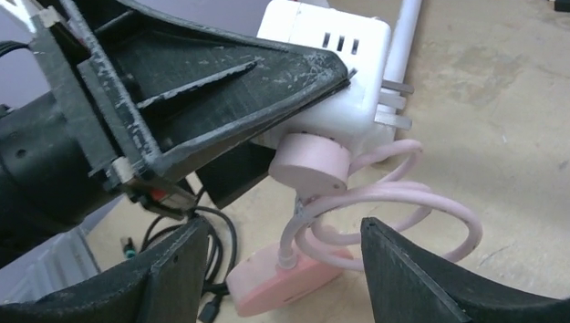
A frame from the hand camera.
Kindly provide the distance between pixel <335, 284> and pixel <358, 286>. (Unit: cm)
~2.3 centimetres
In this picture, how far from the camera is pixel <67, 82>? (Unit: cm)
~15.1 centimetres
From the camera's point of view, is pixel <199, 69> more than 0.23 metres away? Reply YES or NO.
NO
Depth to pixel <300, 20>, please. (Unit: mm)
~171 millimetres
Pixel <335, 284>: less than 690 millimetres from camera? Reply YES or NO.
YES
